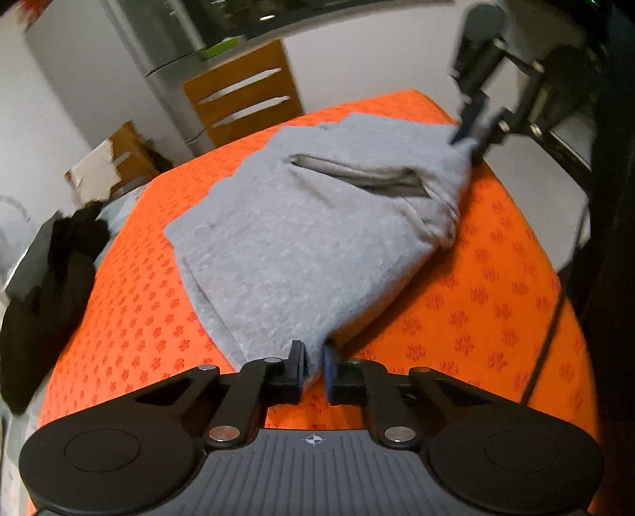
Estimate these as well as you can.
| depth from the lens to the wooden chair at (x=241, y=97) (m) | 0.972 |
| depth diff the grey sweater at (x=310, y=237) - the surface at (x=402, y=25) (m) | -0.986 |
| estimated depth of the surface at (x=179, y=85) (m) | 1.078 |
